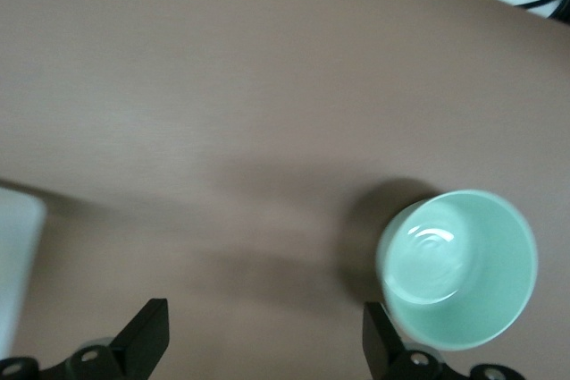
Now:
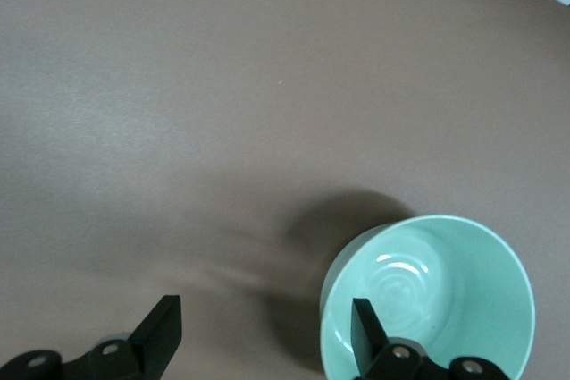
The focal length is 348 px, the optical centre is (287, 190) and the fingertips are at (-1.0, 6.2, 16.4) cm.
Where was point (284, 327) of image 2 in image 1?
[352, 283]
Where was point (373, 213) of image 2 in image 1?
[410, 193]
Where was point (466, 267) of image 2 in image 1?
[484, 229]
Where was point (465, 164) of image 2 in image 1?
[477, 149]
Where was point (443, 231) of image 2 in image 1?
[464, 202]
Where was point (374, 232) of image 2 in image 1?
[413, 208]
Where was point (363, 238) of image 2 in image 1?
[405, 213]
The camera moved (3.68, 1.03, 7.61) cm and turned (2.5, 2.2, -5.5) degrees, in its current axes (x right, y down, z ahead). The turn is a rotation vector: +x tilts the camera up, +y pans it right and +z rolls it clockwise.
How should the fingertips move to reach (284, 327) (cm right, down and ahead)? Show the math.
Same point in image 1: (352, 283)
Lens distortion: small
With the camera's turn undone = (352, 283) rotated by (-2.5, -2.2, 5.5) degrees = (329, 304)
Parallax in x = 329 − 284 = 45 px
Pixels from centre = 329 − 287 = 42 px
Depth = (focal length × move right − pixels from centre × move ahead) / parallax = (348 × 3.68 − 42 × 7.61) / 45 = (1280.64 − 319.62) / 45 = 961.02 / 45 = 21.4 cm
Right of the camera = (x − centre x) × depth / focal length = (284 − 287) × 21.4 / 348 = -0.2 cm
Down from the camera = (y − centre y) × depth / focal length = (327 − 190) × 21.4 / 348 = 8.4 cm
Offset = (right, down, depth) − fingertips = (-0.2, 8.4, 21.4) − (-1.0, 6.2, 16.4) = (0.8, 2.2, 5.0) cm
If I closed now, would that point be between the fingertips? no
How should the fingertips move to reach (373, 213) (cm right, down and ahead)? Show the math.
Same point in image 1: (410, 193)
Lens distortion: small
With the camera's turn undone = (410, 193) rotated by (-2.5, -2.2, 5.5) degrees = (394, 219)
Parallax in x = 394 − 373 = 21 px
Pixels from centre = 394 − 287 = 107 px
Depth = (focal length × move right − pixels from centre × move ahead) / parallax = (348 × 3.68 − 107 × 7.61) / 21 = (1280.64 − 814.27) / 21 = 466.37 / 21 = 22.2 cm
Right of the camera = (x − centre x) × depth / focal length = (373 − 287) × 22.2 / 348 = 5.5 cm
Down from the camera = (y − centre y) × depth / focal length = (213 − 190) × 22.2 / 348 = 1.5 cm
Offset = (right, down, depth) − fingertips = (5.5, 1.5, 22.2) − (-1.0, 6.2, 16.4) = (6.5, -4.7, 5.8) cm
If I closed now, would that point be between the fingertips? no
